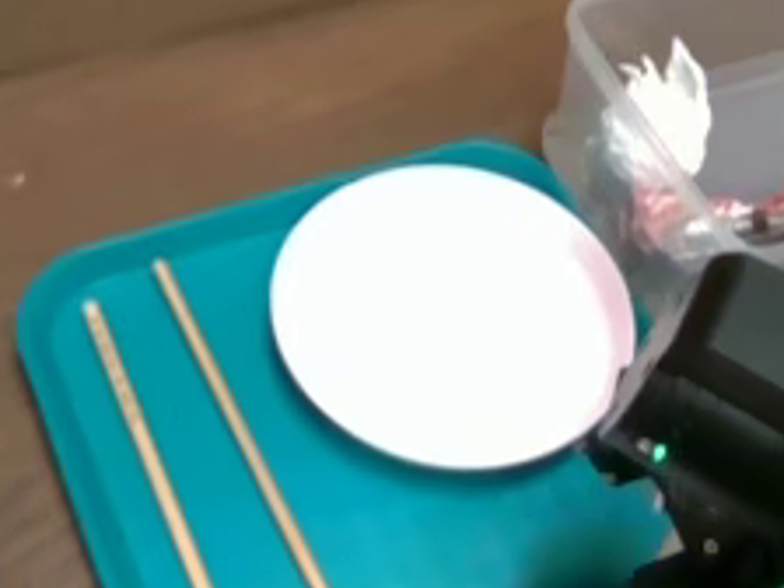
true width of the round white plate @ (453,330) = 0.185 m
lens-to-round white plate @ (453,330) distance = 0.589 m
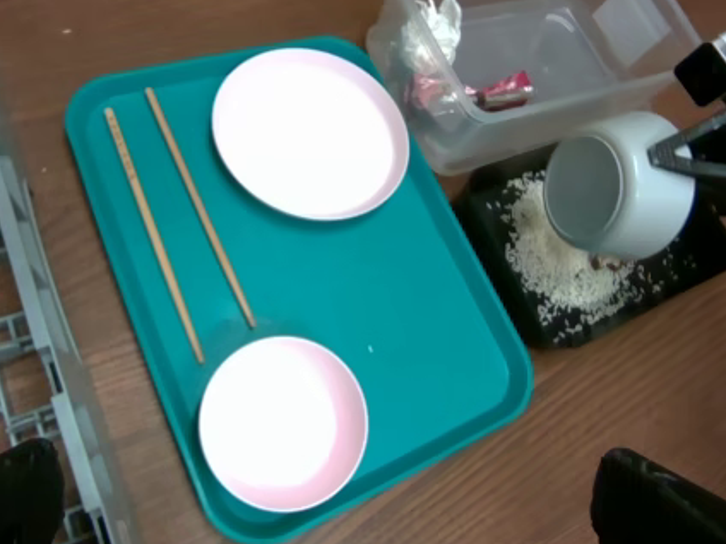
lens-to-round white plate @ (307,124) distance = 0.532 m
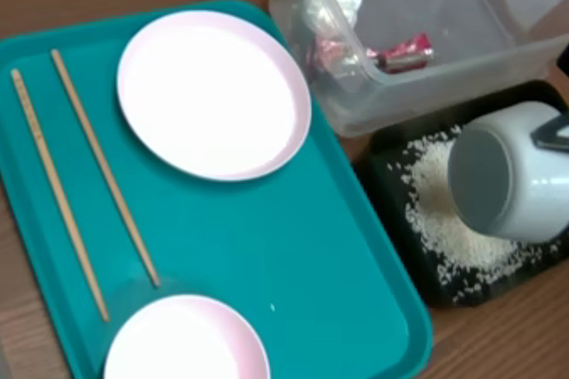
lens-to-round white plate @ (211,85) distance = 0.531 m
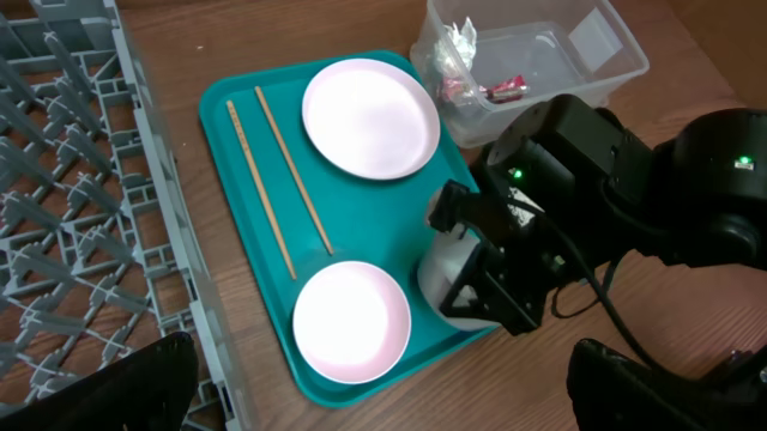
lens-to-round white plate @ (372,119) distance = 0.530 m
